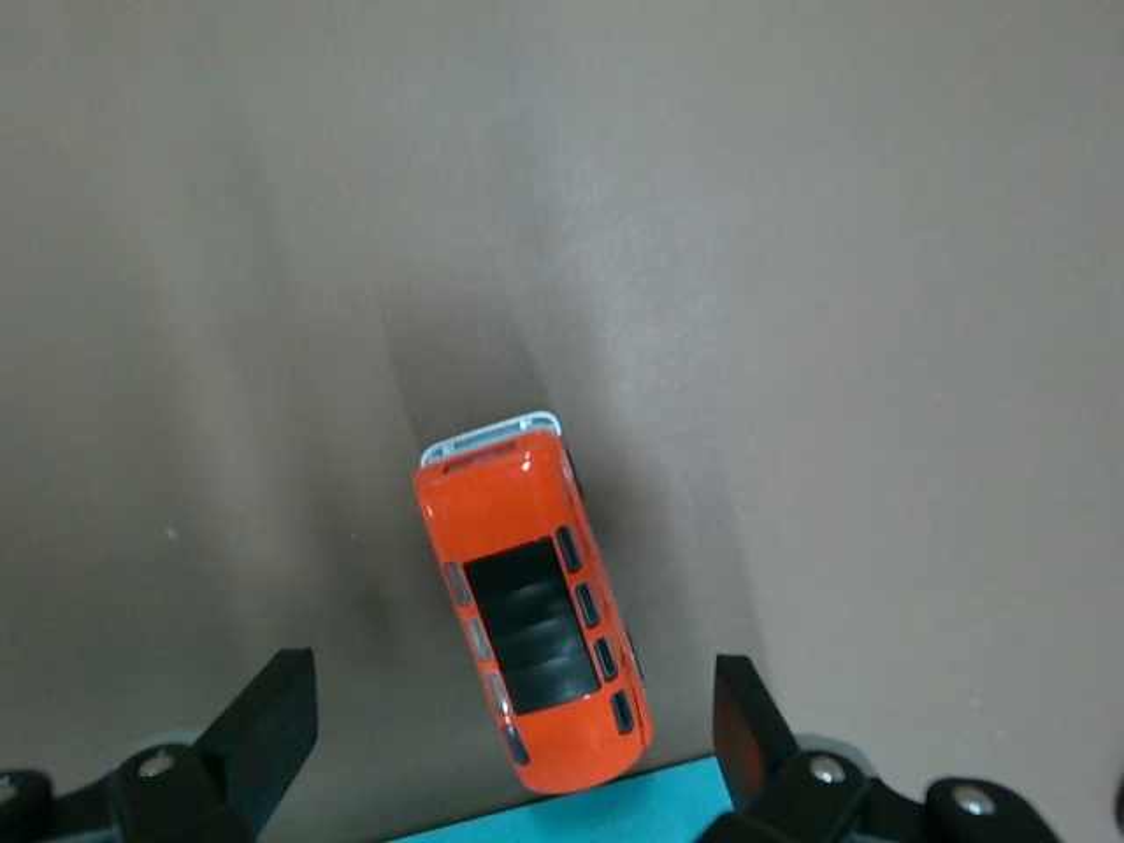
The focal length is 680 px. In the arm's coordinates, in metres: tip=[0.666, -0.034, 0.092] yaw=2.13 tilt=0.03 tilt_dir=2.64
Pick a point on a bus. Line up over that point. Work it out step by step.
Bus: pixel (536, 617)
Where the gripper would land: (524, 611)
Error right in the picture ≈ 0.003 m
Error up in the picture ≈ -0.002 m
Picture right, in the arm's axes = (cos(yaw), sin(yaw)) = (cos(2.13), sin(2.13)) = (-0.531, 0.848)
Picture up, in the arm's axes = (-sin(yaw), cos(yaw)) = (-0.848, -0.531)
Move = error right × picture right + error up × picture up = 0.003 × (-0.531, 0.848) + (-0.002) × (-0.848, -0.531) = (0.000, 0.004) m
New position = tip + move = (0.666, -0.034) + (0.000, 0.004) = (0.666, -0.030) m
Length of the move = √(0.000² + 0.004²) = 0.004 m
Already lined up (within 0.02 m)? 0.004 < 0.02, so yes
